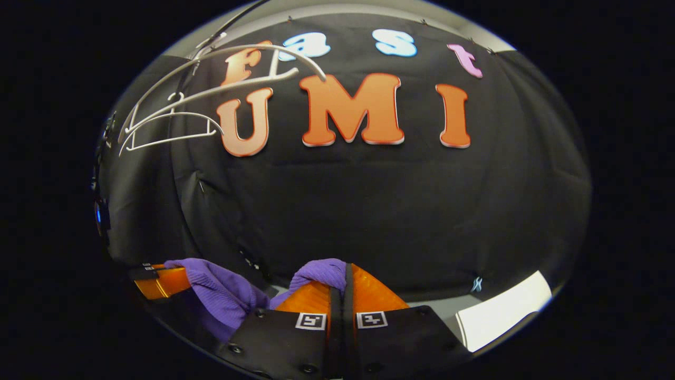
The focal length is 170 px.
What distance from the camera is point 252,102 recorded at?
0.551m

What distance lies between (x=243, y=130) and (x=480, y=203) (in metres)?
1.154

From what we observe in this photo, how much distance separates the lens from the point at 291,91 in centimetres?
52.9

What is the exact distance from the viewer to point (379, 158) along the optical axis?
583mm

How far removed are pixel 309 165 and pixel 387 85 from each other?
468mm

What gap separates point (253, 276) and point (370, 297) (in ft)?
3.716

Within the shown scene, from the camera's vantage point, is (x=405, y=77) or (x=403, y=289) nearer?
(x=405, y=77)

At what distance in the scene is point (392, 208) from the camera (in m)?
0.637

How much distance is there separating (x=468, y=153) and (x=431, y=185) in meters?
0.248

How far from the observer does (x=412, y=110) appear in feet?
1.681

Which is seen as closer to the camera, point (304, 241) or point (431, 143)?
point (431, 143)

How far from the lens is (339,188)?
636 millimetres

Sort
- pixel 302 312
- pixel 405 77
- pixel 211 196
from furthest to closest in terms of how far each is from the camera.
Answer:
pixel 211 196 > pixel 405 77 > pixel 302 312

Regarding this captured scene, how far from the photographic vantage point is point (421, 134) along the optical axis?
53.9 cm

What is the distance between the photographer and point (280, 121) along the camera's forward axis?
577mm

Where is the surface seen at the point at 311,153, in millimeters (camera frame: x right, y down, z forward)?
(-105, -172, 606)

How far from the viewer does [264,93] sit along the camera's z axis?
536 mm

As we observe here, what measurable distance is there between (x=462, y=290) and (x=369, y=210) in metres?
1.028

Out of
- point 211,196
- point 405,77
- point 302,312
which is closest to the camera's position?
point 302,312

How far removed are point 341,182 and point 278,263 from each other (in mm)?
650

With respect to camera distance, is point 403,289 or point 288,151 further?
point 403,289

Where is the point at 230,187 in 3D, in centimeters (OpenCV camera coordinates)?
(-55.8, -3.7, 73.5)

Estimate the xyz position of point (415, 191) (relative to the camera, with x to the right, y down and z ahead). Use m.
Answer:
(0.297, -0.009, 0.608)
